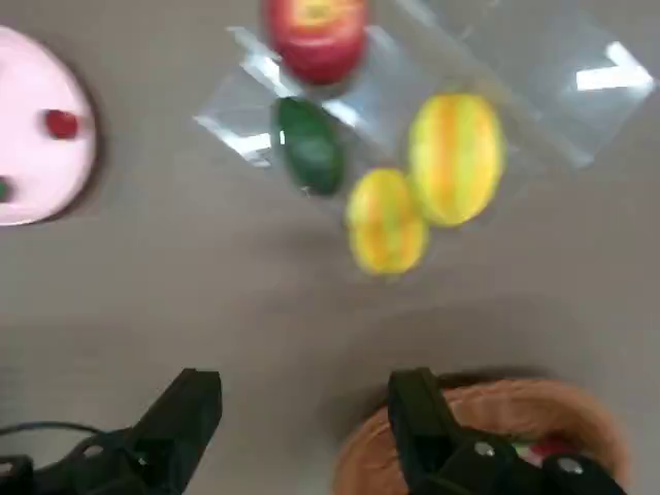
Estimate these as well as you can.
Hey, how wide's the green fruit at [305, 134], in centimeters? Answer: approx. 5.4 centimetres
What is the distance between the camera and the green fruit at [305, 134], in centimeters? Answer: approx. 35.6 centimetres
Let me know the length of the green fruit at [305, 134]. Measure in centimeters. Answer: approx. 9.9 centimetres
